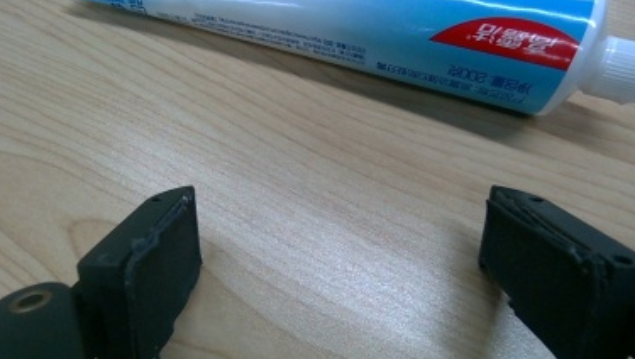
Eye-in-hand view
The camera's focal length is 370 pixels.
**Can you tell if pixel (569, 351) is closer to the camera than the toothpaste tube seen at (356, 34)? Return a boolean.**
True

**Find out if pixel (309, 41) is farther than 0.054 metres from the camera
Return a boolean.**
True

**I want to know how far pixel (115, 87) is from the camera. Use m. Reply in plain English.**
About 0.135 metres from the camera.

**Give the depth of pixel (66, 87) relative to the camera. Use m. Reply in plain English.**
Somewhere near 0.135 metres.

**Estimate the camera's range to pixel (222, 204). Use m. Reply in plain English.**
0.112 metres, roughly.

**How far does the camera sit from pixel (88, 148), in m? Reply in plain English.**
Roughly 0.121 metres from the viewpoint.

